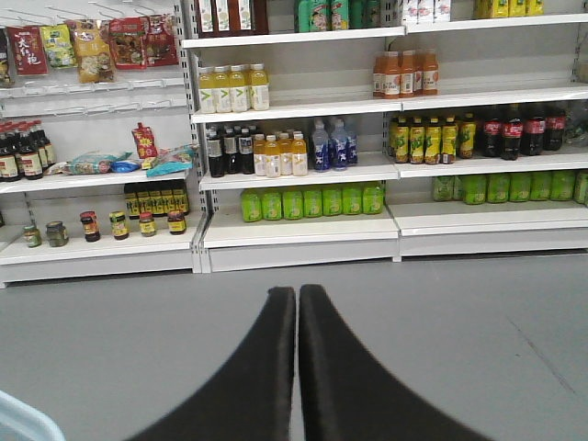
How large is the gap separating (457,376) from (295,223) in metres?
1.010

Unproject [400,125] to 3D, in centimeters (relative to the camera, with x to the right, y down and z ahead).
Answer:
(48.2, -35.9, 203.9)

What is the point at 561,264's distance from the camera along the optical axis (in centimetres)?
197.7

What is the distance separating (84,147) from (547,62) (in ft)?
7.398

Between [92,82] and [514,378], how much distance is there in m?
2.089

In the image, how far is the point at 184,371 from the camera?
1502mm

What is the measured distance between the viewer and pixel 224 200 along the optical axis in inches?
92.39

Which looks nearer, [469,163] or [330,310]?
[330,310]

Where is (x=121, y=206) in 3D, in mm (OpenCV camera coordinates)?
(-876, 5, 2338)

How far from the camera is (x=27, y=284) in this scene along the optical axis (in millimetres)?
2122

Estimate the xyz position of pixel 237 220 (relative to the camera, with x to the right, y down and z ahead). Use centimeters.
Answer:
(-27.2, 7.7, 223.5)

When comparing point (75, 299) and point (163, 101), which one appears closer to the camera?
point (75, 299)

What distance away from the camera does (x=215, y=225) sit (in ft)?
7.243

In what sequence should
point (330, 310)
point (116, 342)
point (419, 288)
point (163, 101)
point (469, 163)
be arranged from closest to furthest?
1. point (330, 310)
2. point (116, 342)
3. point (419, 288)
4. point (469, 163)
5. point (163, 101)

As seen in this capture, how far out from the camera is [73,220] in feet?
7.722

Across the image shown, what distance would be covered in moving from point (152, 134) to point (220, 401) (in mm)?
2324

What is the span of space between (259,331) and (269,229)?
2037 mm

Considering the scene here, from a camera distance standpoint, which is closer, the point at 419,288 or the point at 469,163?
the point at 419,288

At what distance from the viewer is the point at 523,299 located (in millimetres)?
1761

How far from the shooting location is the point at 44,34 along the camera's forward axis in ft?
6.740

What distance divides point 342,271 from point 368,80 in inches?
35.95

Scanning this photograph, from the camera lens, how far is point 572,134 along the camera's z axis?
215.6 cm

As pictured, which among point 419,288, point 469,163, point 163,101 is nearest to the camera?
point 419,288
